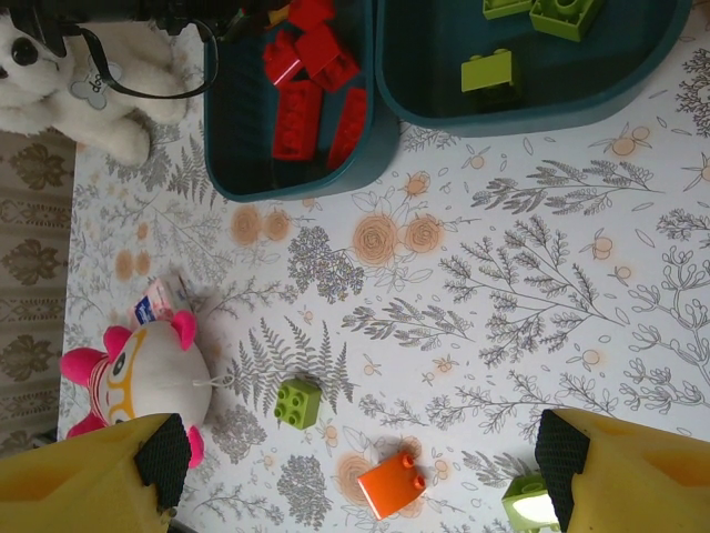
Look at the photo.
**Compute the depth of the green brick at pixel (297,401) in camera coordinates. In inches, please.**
14.2

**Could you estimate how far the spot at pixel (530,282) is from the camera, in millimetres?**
286

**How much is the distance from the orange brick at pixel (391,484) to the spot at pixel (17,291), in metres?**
0.619

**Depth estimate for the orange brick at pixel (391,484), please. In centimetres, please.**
30.6

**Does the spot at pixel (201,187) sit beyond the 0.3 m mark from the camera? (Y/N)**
Y.

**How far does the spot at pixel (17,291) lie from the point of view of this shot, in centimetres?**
62.2

